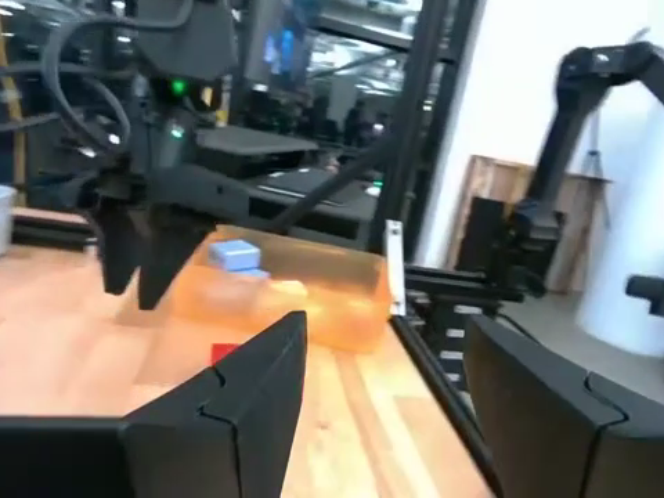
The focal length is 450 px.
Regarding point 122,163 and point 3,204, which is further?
point 3,204

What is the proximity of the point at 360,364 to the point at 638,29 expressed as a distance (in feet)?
11.206

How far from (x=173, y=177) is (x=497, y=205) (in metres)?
3.388

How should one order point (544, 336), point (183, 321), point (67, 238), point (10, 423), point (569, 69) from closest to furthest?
point (10, 423) → point (183, 321) → point (67, 238) → point (569, 69) → point (544, 336)

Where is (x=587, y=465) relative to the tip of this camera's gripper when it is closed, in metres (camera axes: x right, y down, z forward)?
(0.022, 0.009, -0.050)

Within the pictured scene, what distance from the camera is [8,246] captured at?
607 mm

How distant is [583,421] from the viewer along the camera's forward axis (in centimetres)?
6.0

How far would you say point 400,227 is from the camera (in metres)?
0.700

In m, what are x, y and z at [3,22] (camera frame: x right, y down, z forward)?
(-1.728, -1.191, 2.384)

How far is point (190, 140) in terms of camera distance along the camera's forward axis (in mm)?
355

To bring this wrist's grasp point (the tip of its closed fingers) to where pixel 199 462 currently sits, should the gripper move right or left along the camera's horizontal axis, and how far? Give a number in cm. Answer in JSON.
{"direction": "left", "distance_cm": 2.6}

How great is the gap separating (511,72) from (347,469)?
3357 millimetres

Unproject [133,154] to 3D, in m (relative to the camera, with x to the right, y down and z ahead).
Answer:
(-0.145, -0.069, 0.330)

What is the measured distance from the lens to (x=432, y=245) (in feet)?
12.017

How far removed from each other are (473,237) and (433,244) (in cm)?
33.2

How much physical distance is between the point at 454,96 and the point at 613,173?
52.94 inches

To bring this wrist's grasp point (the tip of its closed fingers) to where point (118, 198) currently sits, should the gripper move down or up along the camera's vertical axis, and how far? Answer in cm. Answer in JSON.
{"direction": "up", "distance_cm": 6.1}

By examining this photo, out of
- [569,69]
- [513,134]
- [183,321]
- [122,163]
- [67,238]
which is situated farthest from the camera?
[513,134]

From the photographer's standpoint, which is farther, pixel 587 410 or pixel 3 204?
pixel 3 204

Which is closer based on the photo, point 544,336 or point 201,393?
point 201,393

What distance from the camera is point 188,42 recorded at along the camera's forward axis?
11.57 inches

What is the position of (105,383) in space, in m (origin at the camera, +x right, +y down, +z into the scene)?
(-0.189, 0.113, 0.376)

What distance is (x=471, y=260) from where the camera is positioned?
11.606ft

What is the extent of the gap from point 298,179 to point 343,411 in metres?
0.795

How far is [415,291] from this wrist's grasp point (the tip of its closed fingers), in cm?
66.6

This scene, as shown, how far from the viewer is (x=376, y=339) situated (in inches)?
19.86

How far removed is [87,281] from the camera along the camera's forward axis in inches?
21.71
